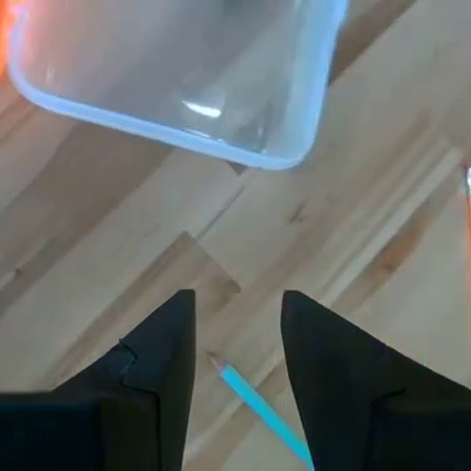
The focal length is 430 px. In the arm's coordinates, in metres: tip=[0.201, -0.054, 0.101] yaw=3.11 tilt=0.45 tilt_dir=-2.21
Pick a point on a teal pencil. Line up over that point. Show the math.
Teal pencil: at (264, 412)
Spot straight below the gripper: (170, 280)
Error right in the picture ≈ 0.052 m
Error up in the picture ≈ -0.073 m
Picture right, in the arm's axes = (cos(yaw), sin(yaw)) = (cos(3.11), sin(3.11)) = (-1.000, 0.032)
Picture up, in the arm's axes = (-sin(yaw), cos(yaw)) = (-0.032, -1.000)
Move = error right · picture right + error up · picture up = 0.052 · (-1.000, 0.032) + (-0.073) · (-0.032, -1.000) = (-0.050, 0.075) m
New position = tip + move = (0.201, -0.054) + (-0.050, 0.075) = (0.151, 0.021) m
Distance to move = √((-0.050)² + 0.075²) = 0.090 m
Lined up to begin with (within 0.02 m)? 0.090 ≥ 0.02, so no
